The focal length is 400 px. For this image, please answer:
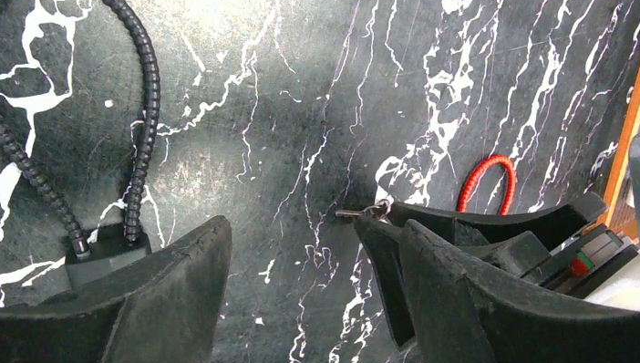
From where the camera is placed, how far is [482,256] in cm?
14.8

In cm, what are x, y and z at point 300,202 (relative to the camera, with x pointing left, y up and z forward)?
(1.1, -1.2, 22.8)

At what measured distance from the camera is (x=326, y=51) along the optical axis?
20.4cm

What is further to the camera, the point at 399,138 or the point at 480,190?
the point at 480,190

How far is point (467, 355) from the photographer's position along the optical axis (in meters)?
0.08

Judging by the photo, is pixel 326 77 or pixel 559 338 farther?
pixel 326 77

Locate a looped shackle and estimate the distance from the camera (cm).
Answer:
(49, 77), 14.8 cm

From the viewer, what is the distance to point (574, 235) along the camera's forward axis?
173 millimetres

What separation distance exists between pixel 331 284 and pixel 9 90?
19.9cm

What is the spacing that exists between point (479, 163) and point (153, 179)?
0.765 feet

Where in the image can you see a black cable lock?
(105, 254)

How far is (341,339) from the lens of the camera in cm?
28.8

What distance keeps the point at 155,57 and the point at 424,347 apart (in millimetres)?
146

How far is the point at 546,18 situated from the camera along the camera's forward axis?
0.28 meters

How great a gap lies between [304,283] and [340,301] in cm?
3.9

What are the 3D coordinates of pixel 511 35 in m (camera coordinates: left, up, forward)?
(-0.134, 0.102, 0.272)

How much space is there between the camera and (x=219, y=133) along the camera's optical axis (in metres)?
0.19

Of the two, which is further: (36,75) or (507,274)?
(36,75)

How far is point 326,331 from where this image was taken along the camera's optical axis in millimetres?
278
